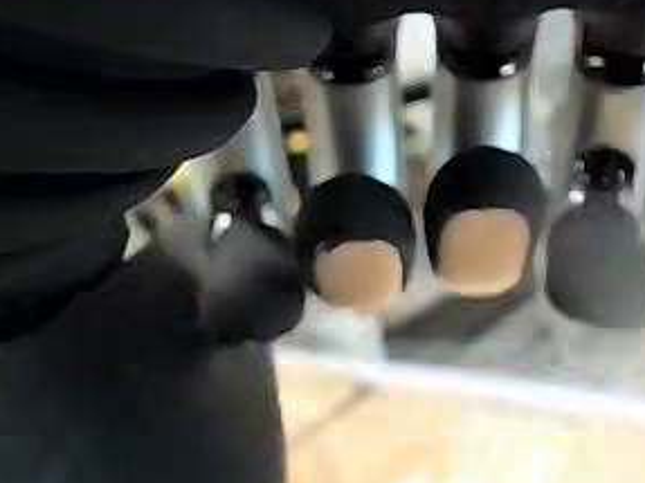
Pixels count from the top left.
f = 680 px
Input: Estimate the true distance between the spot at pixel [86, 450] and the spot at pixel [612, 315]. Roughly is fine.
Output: 0.09 metres
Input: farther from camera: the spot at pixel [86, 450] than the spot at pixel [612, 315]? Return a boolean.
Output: false
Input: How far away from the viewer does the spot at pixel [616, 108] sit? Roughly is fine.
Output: 0.11 metres
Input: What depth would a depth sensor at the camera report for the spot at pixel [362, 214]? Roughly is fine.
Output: 0.11 metres
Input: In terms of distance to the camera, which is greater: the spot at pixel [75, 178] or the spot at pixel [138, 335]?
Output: the spot at pixel [138, 335]
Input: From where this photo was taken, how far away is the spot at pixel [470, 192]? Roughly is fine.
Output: 0.11 metres
